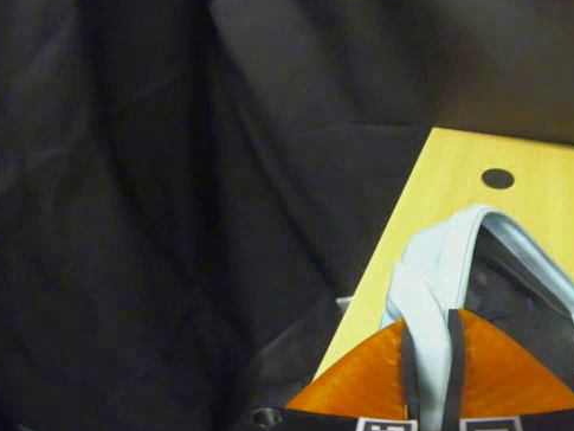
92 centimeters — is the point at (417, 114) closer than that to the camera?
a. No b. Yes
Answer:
b
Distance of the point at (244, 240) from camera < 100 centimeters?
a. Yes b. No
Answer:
a
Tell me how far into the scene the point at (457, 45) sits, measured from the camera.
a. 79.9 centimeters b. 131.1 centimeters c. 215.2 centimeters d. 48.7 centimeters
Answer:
d
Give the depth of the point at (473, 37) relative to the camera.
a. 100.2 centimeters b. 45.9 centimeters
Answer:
b
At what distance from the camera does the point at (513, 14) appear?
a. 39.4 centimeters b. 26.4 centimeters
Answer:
a
